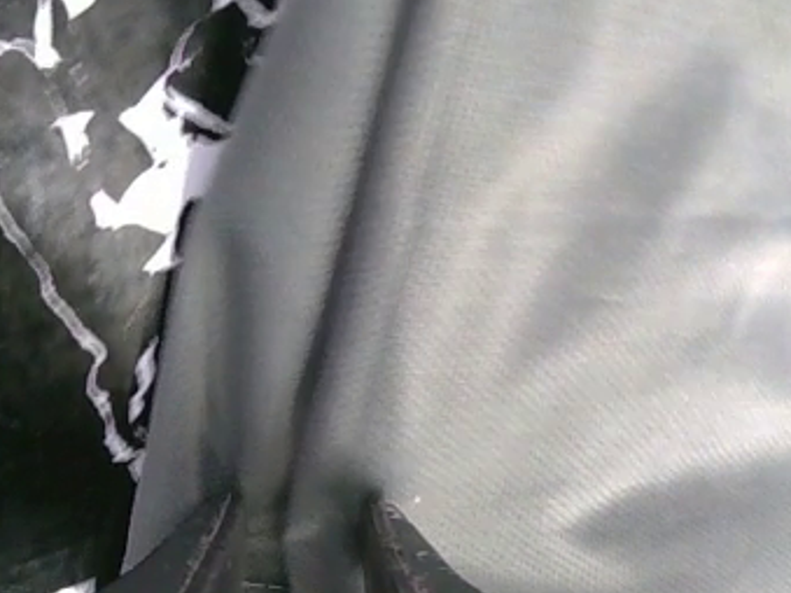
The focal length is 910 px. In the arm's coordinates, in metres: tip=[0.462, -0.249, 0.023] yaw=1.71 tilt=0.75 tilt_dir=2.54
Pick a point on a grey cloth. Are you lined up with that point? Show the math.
Grey cloth: at (598, 225)
Going straight down, the gripper lands at: (270, 508)
Gap right in the picture: about 0.067 m
Gap up in the picture: about 0.045 m
Picture right, in the arm's axes = (cos(yaw), sin(yaw)) = (cos(1.71), sin(1.71)) = (-0.139, 0.990)
Picture up, in the arm's axes = (-sin(yaw), cos(yaw)) = (-0.990, -0.139)
Move = gap right * picture right + gap up * picture up = 0.067 * (-0.139, 0.990) + 0.045 * (-0.990, -0.139) = (-0.054, 0.060) m
Goal = tip + move = (0.462, -0.249) + (-0.054, 0.060) = (0.408, -0.189) m
Length of the move = sqrt((-0.054)^2 + 0.060^2) = 0.081 m
Lined up (within 0.02 m)? 0.081 >= 0.02, so no
